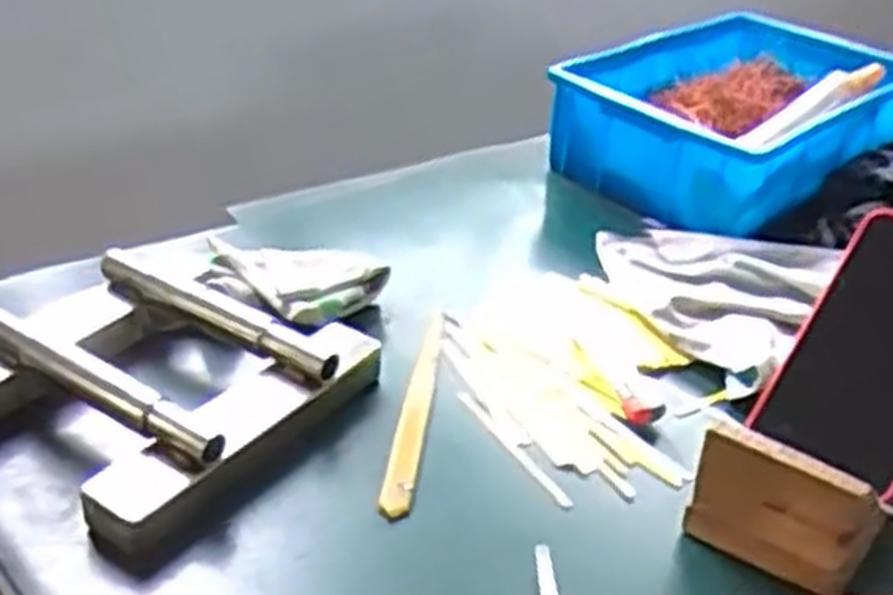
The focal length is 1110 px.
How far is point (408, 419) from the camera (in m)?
0.65
